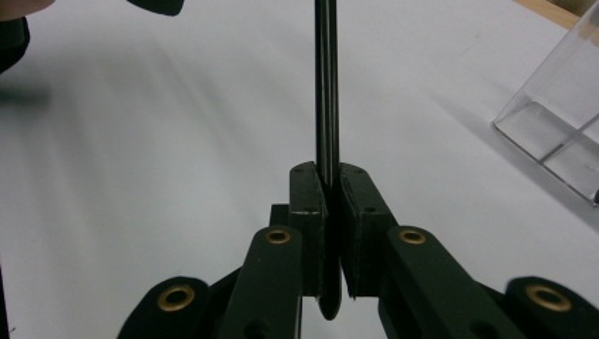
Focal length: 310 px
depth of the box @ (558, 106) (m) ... 0.19
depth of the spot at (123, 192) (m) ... 0.18
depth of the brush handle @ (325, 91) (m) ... 0.08
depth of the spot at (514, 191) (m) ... 0.20
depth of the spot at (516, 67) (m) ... 0.28
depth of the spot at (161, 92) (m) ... 0.23
